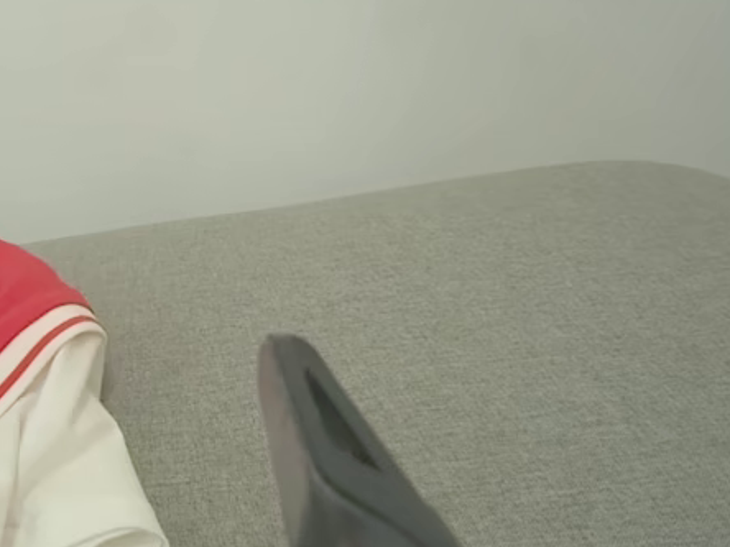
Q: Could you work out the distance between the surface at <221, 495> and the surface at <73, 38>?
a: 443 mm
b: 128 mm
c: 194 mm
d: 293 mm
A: a
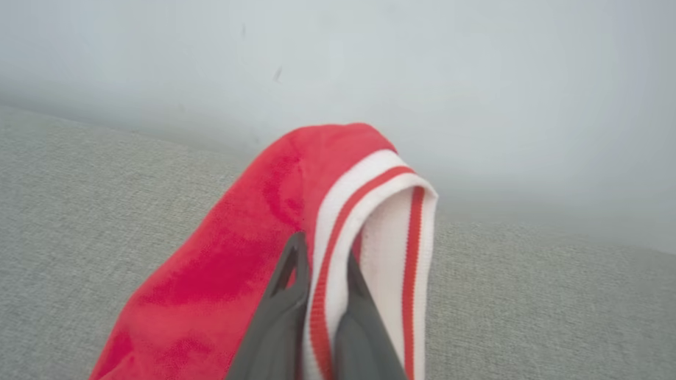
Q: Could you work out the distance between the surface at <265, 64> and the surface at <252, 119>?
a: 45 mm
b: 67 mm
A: b
